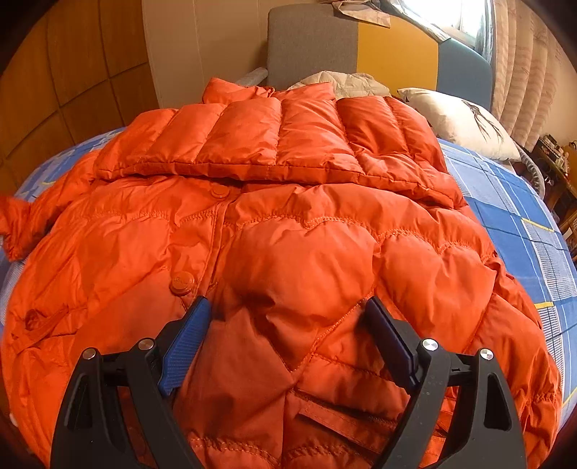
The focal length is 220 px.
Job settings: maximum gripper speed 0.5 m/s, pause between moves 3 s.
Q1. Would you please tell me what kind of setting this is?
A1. It looks like a bedroom, with the camera facing the head of a bed.

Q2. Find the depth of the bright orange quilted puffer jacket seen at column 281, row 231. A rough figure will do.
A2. approximately 5 inches

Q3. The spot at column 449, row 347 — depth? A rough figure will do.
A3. approximately 4 inches

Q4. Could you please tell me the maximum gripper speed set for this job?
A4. The maximum gripper speed is set to 0.5 m/s.

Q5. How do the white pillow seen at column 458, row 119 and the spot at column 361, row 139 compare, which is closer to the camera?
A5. the spot at column 361, row 139

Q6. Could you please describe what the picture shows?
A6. An orange quilted puffer jacket is spread out on a bed with blue patterned bedding, with two black gripper fingers in front of it and pillows behind it.

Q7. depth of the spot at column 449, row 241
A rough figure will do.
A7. approximately 5 inches

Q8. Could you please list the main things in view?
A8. Puffer jacket, bed, pillows, curtain, window, gripper fingers

